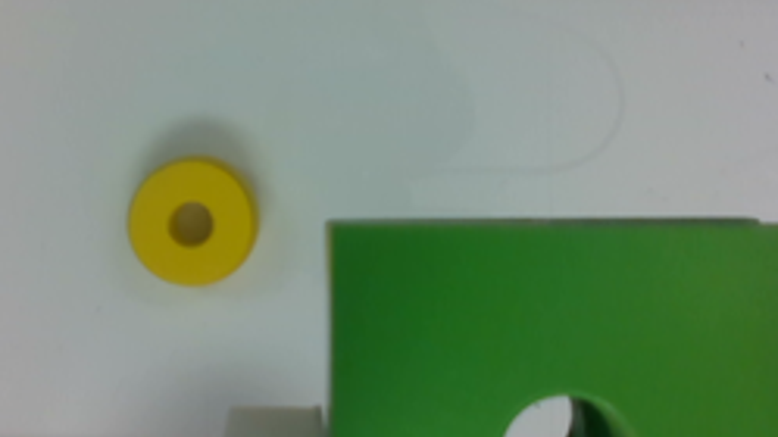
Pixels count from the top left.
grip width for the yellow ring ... 2 inches
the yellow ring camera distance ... 13 inches
